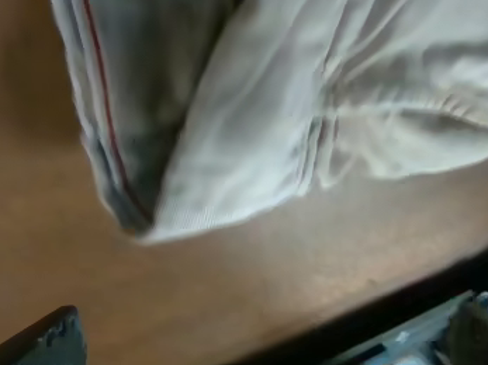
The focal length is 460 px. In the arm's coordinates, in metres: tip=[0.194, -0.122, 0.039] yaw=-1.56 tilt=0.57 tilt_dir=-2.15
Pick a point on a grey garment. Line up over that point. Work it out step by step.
Grey garment: pixel (443, 40)
Going straight down, the gripper lands at: (204, 216)
Gap right in the picture ~ 0.084 m
Gap up in the picture ~ 0.023 m
Picture right, in the arm's axes = (cos(yaw), sin(yaw)) = (cos(-1.56), sin(-1.56)) = (0.011, -1.000)
Picture up, in the arm's axes = (-sin(yaw), cos(yaw)) = (1.000, 0.011)
Move = gap right * picture right + gap up * picture up = 0.084 * (0.011, -1.000) + 0.023 * (1.000, 0.011) = (0.024, -0.084) m
Target = tip + move = (0.194, -0.122) + (0.024, -0.084) = (0.218, -0.206) m
Distance to move = sqrt(0.024**2 + (-0.084)**2) = 0.087 m
Lined up to begin with (within 0.02 m)? 0.087 >= 0.02, so no
